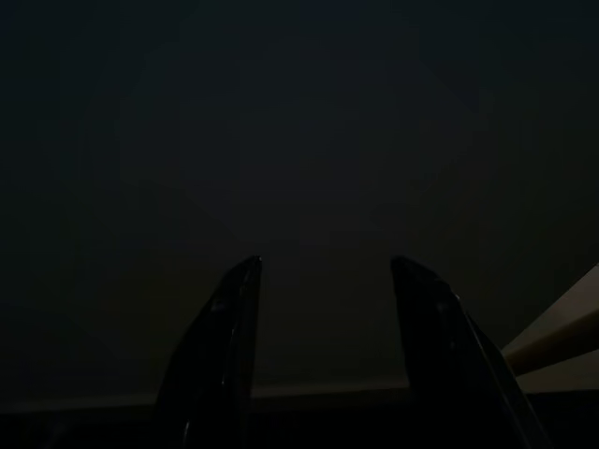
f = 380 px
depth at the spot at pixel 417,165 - 27 centimeters
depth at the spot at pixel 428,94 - 23 centimeters
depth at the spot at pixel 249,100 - 22 centimeters
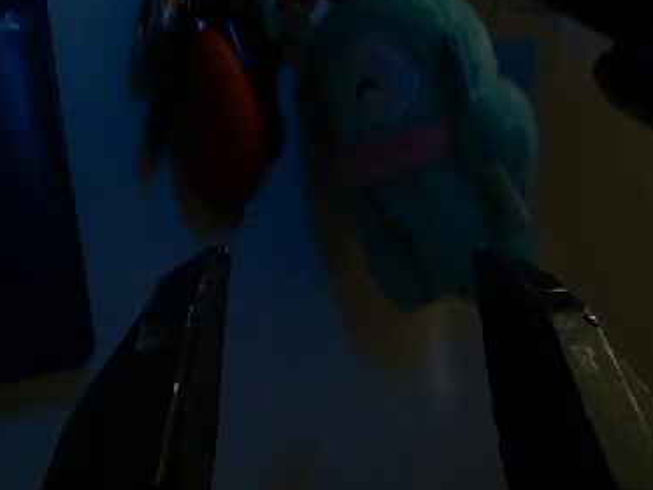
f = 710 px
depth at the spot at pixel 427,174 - 20 centimeters
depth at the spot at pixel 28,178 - 18 centimeters
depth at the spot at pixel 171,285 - 10 centimeters
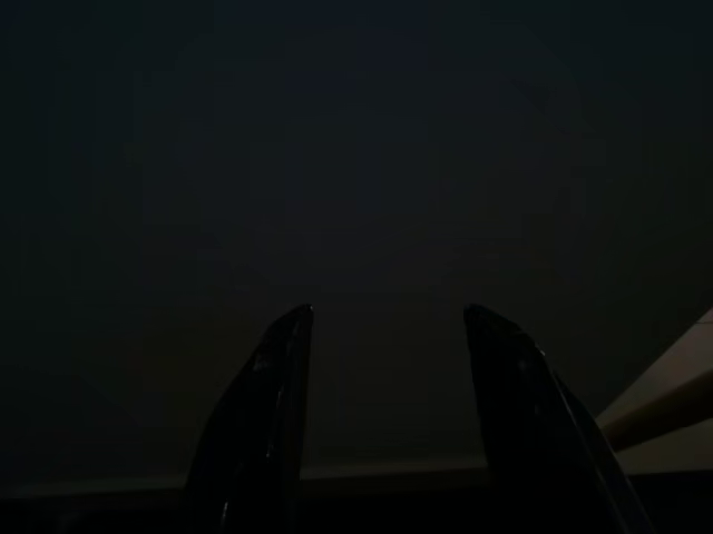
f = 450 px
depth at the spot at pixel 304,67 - 20 centimeters
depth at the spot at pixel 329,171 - 24 centimeters
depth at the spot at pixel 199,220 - 26 centimeters
